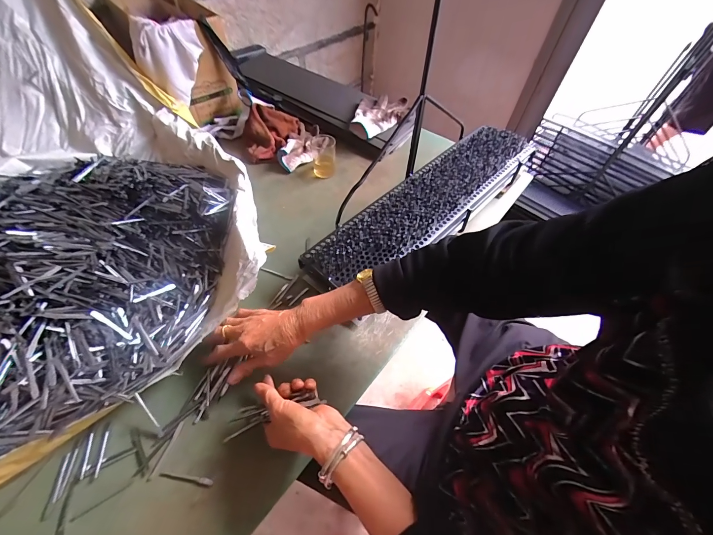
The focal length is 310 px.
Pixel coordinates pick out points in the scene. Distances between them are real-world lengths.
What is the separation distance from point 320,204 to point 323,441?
50.0 cm

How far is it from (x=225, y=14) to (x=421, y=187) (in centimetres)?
98.1

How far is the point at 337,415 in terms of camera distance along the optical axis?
0.360m

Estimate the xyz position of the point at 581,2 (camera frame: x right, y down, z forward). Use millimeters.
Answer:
(737, -871, 1008)

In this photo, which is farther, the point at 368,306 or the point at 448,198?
the point at 448,198

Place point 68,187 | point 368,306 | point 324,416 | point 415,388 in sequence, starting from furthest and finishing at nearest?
point 415,388
point 68,187
point 368,306
point 324,416

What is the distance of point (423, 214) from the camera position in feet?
1.851

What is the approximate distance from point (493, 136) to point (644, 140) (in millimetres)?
1277

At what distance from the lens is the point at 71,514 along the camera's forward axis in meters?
0.366

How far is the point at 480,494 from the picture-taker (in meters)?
0.362

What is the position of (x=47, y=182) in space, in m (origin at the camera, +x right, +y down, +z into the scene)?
(-0.561, -0.154, 0.558)

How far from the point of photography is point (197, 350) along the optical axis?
458 mm

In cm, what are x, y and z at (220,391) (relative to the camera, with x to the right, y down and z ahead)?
(-19.8, 18.0, 44.9)

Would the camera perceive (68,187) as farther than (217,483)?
Yes

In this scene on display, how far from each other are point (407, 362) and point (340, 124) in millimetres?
767

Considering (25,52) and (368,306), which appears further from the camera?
(25,52)

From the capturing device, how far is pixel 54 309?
410 millimetres

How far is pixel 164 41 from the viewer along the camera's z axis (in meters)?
0.664

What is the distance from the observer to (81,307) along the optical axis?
426 mm

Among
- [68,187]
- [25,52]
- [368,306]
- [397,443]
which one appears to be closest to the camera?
[368,306]

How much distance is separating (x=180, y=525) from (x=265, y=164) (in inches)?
27.67

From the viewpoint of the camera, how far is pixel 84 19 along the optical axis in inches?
25.66

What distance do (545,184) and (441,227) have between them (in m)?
1.027
